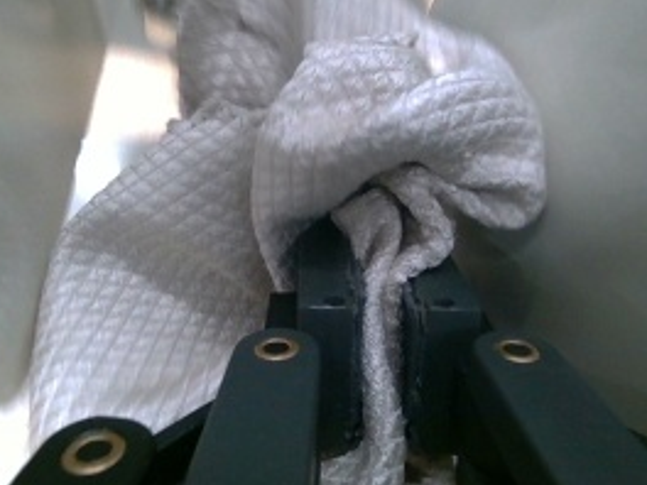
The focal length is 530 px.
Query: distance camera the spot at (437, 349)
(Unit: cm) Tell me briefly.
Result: Looks like 7.7 cm.
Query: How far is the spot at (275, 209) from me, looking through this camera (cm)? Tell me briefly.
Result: Roughly 9.6 cm.
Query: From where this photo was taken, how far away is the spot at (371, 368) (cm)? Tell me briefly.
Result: Estimated at 8.3 cm.
